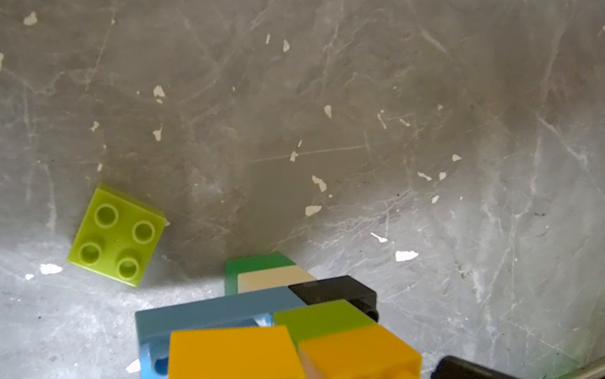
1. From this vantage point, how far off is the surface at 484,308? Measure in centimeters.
27.1 cm
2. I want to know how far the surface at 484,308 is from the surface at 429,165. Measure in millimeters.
110 mm
